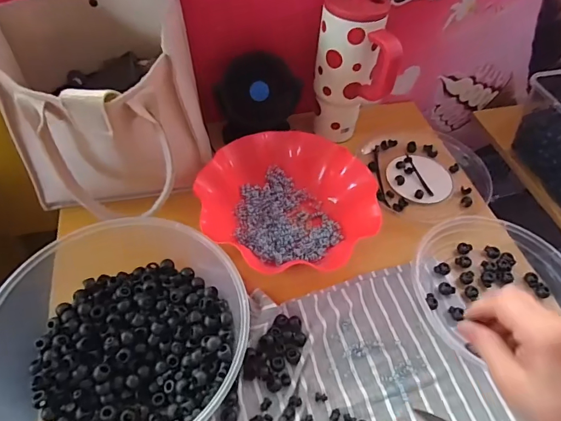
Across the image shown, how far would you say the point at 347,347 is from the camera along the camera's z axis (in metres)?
0.457

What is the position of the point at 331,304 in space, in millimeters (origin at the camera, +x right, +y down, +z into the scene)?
(60, 111, 486)

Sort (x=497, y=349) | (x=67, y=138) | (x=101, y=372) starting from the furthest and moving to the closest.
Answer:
(x=67, y=138), (x=101, y=372), (x=497, y=349)

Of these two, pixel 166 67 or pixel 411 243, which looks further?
pixel 411 243

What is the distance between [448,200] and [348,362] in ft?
0.989

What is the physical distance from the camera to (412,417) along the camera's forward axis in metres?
0.418

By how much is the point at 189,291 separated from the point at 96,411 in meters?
0.138

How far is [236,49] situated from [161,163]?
242mm

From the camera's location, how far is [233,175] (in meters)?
0.568

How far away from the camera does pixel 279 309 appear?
0.477 meters

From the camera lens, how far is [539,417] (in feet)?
0.997

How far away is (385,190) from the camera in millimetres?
614

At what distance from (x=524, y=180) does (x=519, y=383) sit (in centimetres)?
51.1

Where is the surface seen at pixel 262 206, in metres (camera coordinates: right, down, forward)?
(-0.025, -0.005, 0.569)

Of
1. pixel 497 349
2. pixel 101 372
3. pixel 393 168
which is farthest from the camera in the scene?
pixel 393 168

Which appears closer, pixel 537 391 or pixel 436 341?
pixel 537 391

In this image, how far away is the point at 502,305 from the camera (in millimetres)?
336

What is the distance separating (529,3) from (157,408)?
78.2 centimetres

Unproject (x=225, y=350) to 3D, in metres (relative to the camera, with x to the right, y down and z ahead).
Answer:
(-0.052, 0.133, 0.392)

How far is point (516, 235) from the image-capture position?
0.545 m

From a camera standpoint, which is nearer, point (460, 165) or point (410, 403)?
point (410, 403)

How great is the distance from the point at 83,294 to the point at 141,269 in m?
0.063

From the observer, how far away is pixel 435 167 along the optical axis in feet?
2.119
